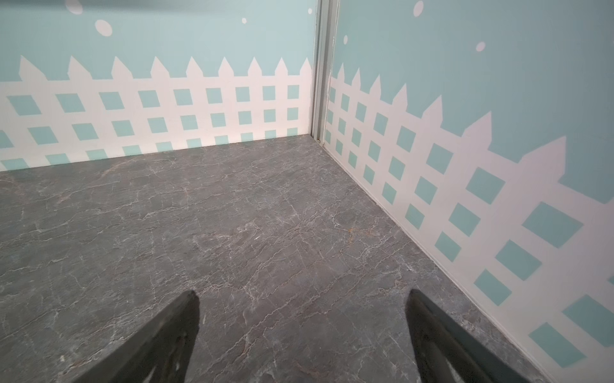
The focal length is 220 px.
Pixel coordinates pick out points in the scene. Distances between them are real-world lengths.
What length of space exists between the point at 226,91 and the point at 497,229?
19.85 inches

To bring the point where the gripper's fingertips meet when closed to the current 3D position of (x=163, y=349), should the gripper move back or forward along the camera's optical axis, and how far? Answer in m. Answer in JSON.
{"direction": "back", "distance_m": 0.024}

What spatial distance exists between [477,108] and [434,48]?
9.1 centimetres

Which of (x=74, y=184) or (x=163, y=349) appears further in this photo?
(x=74, y=184)

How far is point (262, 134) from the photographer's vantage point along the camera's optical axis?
0.547 metres

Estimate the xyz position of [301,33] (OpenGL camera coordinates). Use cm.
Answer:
(-0.1, 30.6, -46.7)

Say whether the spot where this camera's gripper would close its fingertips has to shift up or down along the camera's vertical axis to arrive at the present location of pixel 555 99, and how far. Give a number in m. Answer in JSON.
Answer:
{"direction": "up", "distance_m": 0.116}

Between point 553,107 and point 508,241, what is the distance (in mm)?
129

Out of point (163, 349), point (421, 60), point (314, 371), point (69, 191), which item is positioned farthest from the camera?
point (69, 191)

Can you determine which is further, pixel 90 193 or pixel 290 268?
pixel 90 193

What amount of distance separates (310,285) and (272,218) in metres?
0.108

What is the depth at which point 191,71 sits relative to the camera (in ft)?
1.400

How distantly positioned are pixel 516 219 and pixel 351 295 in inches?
7.28

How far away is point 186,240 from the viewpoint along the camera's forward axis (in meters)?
0.271

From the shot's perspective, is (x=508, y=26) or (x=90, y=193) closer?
(x=508, y=26)

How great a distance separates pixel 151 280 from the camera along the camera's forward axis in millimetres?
228

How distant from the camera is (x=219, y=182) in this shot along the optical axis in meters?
0.370

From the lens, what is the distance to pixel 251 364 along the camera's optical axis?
0.581 feet

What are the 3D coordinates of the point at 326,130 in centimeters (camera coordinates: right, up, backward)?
(6.5, 13.1, -57.2)

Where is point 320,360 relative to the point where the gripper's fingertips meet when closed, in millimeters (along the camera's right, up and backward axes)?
(17, -90, -88)

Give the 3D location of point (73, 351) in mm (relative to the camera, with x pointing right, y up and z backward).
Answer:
(-188, -131, -177)

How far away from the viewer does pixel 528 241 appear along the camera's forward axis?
21.5cm

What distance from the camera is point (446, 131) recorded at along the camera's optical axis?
0.271 meters

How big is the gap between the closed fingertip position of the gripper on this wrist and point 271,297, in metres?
0.144

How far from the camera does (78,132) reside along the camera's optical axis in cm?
40.5

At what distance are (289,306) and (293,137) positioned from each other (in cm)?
38.6

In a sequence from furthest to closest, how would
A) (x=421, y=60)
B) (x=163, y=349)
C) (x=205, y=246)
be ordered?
(x=421, y=60)
(x=205, y=246)
(x=163, y=349)
